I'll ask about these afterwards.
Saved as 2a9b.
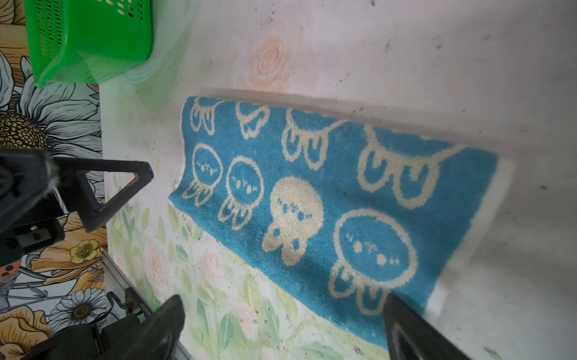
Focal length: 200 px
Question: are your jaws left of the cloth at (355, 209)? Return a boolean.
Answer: true

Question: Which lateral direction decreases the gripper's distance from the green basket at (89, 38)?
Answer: left

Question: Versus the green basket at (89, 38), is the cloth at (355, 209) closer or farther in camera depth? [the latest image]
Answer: closer

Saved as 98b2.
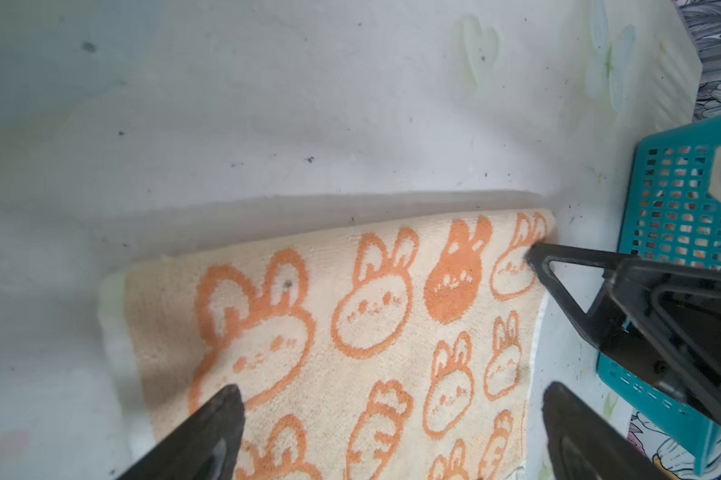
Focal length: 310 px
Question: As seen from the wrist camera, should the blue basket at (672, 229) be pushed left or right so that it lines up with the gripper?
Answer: left

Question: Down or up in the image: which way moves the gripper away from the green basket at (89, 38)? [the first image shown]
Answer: down

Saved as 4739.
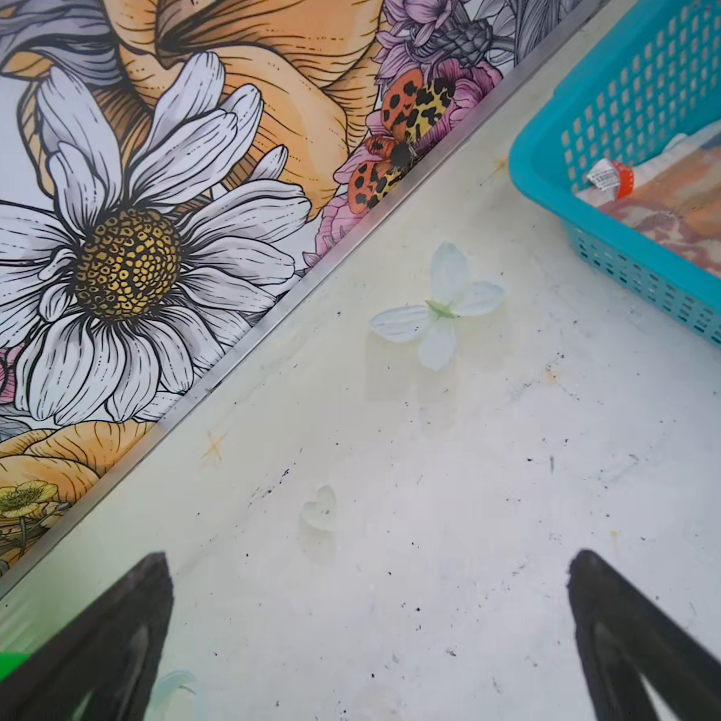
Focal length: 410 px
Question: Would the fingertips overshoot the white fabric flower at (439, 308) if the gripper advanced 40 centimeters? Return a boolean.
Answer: true

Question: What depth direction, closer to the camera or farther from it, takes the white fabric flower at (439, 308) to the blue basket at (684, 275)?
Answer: closer

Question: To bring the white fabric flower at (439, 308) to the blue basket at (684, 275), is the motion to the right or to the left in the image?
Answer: right

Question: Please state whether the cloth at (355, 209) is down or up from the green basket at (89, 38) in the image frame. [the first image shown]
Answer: down

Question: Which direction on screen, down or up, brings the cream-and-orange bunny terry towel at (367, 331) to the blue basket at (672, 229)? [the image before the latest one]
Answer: up

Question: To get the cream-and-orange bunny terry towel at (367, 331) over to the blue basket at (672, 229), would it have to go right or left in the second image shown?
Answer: right

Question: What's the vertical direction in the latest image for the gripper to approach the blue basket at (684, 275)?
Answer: up

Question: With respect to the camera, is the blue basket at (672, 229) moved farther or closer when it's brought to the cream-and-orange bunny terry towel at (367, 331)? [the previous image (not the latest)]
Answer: closer

